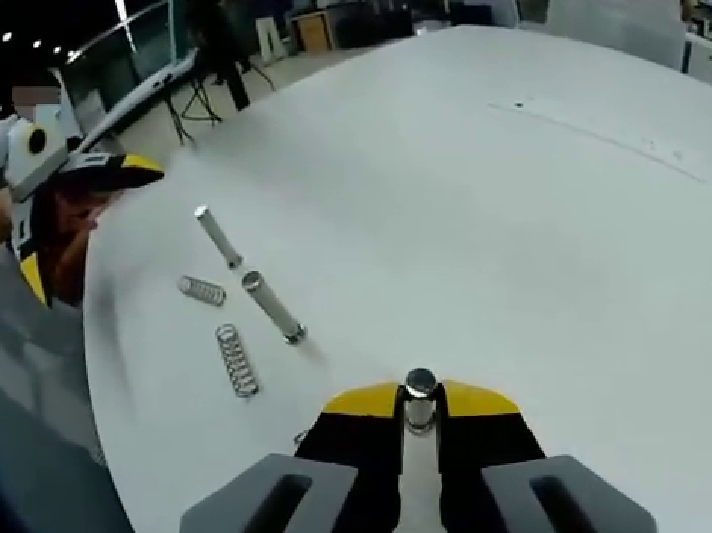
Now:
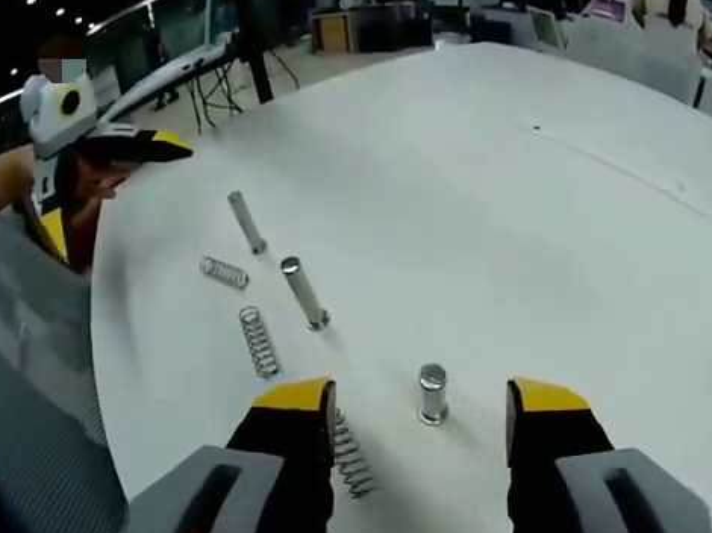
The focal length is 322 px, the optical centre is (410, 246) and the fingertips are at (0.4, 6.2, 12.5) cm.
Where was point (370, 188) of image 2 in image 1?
[346, 186]
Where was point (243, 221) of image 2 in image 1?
[215, 237]
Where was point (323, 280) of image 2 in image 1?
[299, 290]
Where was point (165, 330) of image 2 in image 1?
[151, 355]
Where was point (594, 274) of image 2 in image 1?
[592, 256]
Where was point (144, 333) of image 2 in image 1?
[133, 358]
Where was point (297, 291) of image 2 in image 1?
[265, 306]
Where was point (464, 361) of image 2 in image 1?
[450, 361]
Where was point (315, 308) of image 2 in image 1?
[288, 321]
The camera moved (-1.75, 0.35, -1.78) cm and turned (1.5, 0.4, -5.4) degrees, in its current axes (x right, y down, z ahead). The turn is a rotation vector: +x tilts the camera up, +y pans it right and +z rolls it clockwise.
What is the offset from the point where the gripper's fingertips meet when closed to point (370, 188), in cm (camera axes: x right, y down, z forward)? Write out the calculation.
In image 1: (346, 186)
Lens distortion: small
Without the rotation = (346, 186) rotated by (-1.5, -0.4, 5.4) degrees = (349, 189)
Shift in x = 349 − 370 = -21 px
Pixels from centre = 349 − 410 = -61 px
Depth = (focal length × move right − pixels from centre × move ahead) / shift = (322 × (-1.75) − (-61) × (-1.78)) / (-21) = (-563.5 − 108.58) / (-21) = -672.08 / (-21) = 32.0 cm
Right of the camera = (x − centre x) × depth / focal length = (370 − 410) × 32.0 / 322 = -4.0 cm
Down from the camera = (y − centre y) × depth / focal length = (188 − 246) × 32.0 / 322 = -5.8 cm
From the fingertips = (right, down, depth) − fingertips = (-4.0, -5.8, 32.0) − (0.4, 6.2, 12.5) = (-4.4, -12.0, 19.5) cm
Would the fingertips close on that exact spot? no
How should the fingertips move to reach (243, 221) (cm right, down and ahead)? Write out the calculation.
In image 1: (215, 237)
Lens distortion: too large to triangulate
Depth ≈ 23.4 cm
Right of the camera ≈ -13.4 cm
Down from the camera ≈ -1.9 cm
From the fingertips = (right, down, depth) − fingertips = (-13.4, -1.9, 23.4) − (0.4, 6.2, 12.5) = (-13.8, -8.1, 10.9) cm
Would the fingertips close on that exact spot? no
